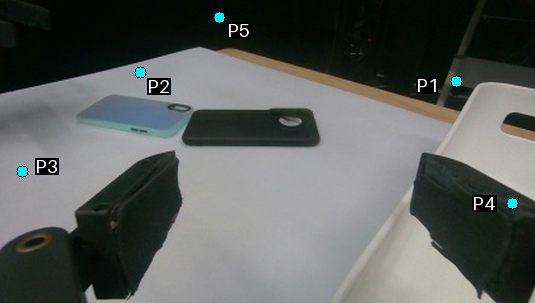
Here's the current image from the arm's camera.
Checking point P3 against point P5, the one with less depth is point P3.
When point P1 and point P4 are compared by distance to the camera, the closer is point P4.
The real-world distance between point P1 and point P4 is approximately 1.70m.
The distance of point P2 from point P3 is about 0.29m.
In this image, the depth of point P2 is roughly 0.52m.
